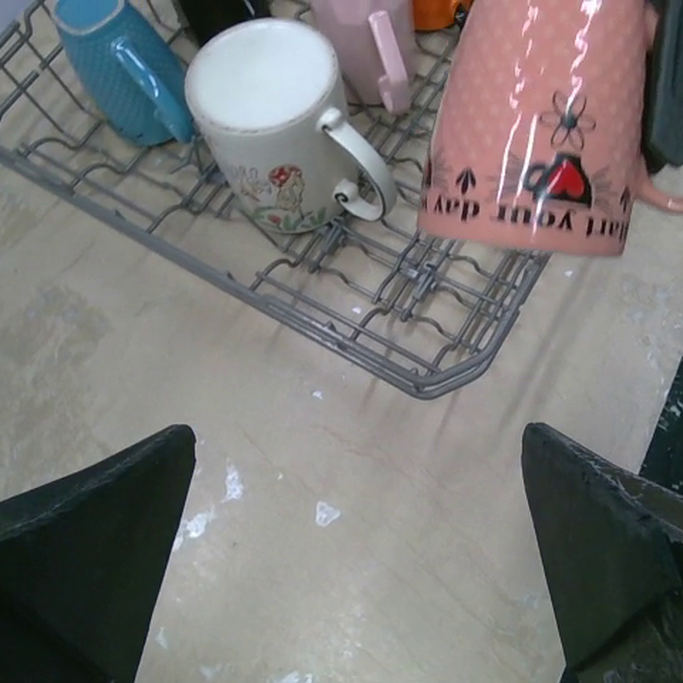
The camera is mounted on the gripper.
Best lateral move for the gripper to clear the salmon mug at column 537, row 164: left.
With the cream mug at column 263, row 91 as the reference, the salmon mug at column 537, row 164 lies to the right in the picture.
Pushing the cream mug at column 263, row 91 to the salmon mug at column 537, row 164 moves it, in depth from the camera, closer
